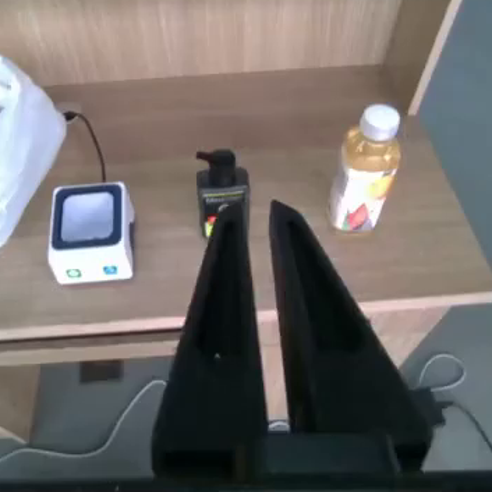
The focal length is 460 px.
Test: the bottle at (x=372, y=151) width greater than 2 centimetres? yes
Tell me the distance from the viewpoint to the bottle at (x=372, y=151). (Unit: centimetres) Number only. 49.9
